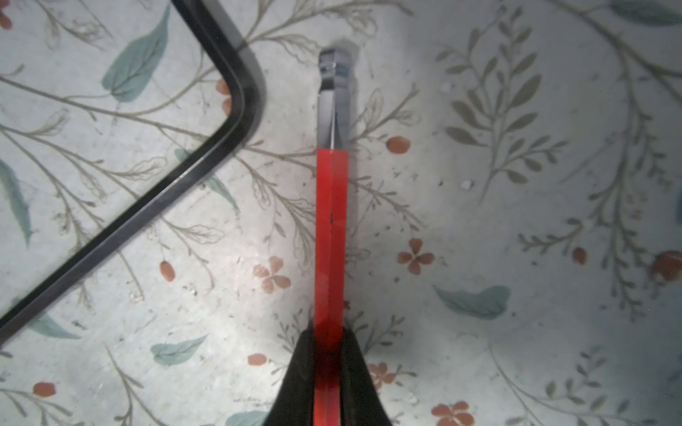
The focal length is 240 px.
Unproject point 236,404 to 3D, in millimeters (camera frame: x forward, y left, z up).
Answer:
(104, 40, -80)

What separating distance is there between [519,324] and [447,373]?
0.033 m

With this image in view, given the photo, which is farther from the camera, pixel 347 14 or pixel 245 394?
pixel 245 394

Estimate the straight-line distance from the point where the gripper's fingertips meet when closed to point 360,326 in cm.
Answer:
1.5

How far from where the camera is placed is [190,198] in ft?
0.293

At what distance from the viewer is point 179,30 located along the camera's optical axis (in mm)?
80

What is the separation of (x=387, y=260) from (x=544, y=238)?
0.056 m

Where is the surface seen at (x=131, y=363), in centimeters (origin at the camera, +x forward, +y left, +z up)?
(10.3, 8.5, -6.3)

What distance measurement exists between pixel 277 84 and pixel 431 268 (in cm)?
8.2

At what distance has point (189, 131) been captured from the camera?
85 mm

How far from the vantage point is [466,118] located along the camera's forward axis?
8.0 centimetres

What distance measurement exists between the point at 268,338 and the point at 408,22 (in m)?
0.118

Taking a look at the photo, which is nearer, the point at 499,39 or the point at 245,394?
the point at 499,39

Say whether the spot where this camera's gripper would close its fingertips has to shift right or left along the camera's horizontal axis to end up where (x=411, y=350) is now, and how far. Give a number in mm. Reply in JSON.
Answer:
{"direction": "right", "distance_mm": 34}

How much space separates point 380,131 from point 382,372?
89 millimetres

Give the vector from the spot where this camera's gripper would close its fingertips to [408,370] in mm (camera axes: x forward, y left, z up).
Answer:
(2, -33, -11)

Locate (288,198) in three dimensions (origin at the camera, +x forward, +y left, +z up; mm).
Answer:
(87, 15, 3)

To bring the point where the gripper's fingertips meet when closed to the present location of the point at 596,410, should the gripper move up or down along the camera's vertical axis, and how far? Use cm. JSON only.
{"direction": "down", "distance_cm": 2.5}

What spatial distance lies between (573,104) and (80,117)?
0.558ft

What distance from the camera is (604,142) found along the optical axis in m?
0.079

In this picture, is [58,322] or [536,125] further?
[58,322]

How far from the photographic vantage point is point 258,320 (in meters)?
0.096

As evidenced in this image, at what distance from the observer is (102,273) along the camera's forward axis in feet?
0.316

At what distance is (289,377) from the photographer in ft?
0.227

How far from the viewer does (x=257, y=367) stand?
100mm
